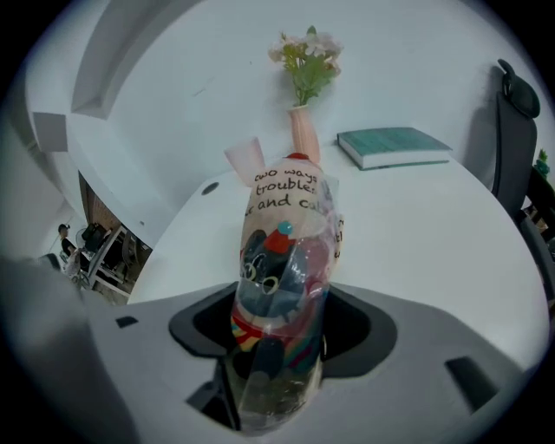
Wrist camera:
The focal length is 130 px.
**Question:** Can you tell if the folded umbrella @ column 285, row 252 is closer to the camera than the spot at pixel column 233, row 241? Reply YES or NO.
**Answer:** YES

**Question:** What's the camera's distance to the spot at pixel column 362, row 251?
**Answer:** 5.4 in

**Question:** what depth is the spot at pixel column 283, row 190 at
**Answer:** 3.8 in

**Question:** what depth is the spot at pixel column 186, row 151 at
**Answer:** 16.5 in

